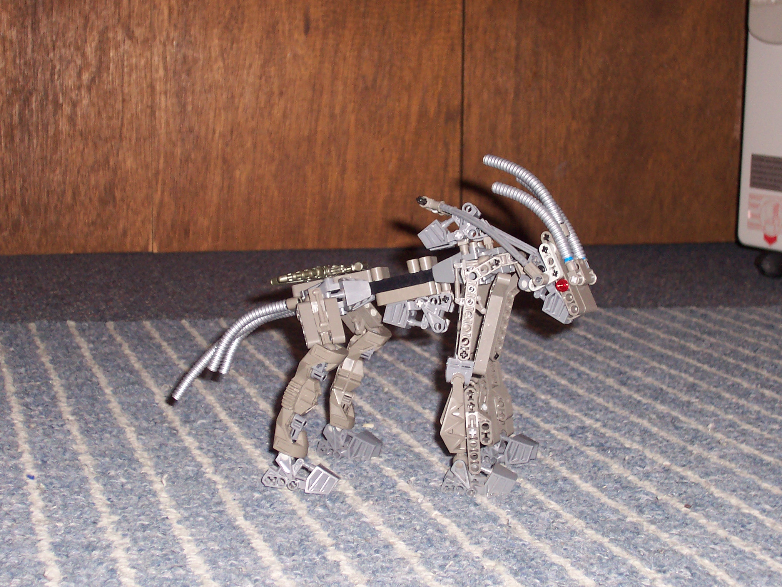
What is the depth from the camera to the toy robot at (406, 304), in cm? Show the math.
Edge pixels: (549, 191), (269, 487)
Physical size across the view ~ 25.0 cm
Apparent size = sqrt((549 - 269)**2 + (487 - 191)**2) = 407 px
Focal length ~ 1600 px
Depth = focal length * physical size / apparent size = 1600 * 25.0 / 407 = 98.3 cm
